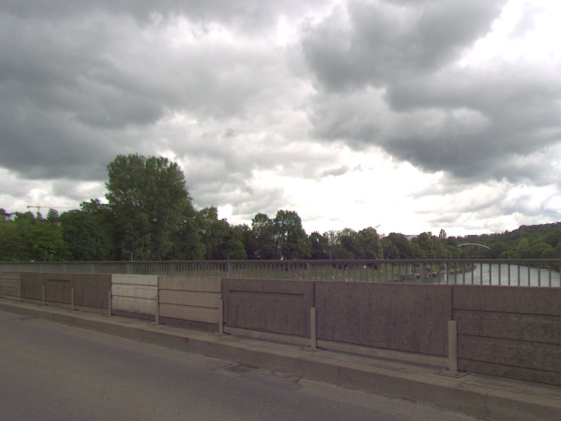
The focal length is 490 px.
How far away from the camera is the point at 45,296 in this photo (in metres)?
14.4

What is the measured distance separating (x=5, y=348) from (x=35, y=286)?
21.7 feet

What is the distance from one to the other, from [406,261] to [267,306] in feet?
7.06

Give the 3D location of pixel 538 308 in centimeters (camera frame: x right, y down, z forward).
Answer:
(237, 87, 423)

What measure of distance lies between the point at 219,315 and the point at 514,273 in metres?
4.52

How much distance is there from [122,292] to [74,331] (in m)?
1.26

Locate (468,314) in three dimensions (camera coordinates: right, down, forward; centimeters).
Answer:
(189, 101, 472)

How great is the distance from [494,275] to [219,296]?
14.0 ft

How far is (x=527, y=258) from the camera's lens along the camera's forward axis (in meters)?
5.81

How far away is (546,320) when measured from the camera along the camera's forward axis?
4170 mm

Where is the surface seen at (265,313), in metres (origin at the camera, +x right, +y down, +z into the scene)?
(-0.21, 1.44, 7.20)

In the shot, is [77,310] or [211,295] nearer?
[211,295]

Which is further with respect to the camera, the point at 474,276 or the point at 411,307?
the point at 474,276

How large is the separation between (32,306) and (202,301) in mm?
8532

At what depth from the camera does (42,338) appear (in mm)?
9868

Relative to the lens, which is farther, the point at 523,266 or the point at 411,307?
the point at 523,266

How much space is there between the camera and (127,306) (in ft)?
34.8

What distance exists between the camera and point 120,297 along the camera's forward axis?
36.0 ft

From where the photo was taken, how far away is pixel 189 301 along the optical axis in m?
8.79

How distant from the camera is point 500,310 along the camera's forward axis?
176 inches

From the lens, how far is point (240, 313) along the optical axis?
768cm

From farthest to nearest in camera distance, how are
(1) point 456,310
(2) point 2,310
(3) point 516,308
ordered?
(2) point 2,310 → (1) point 456,310 → (3) point 516,308

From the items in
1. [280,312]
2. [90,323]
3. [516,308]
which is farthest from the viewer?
[90,323]
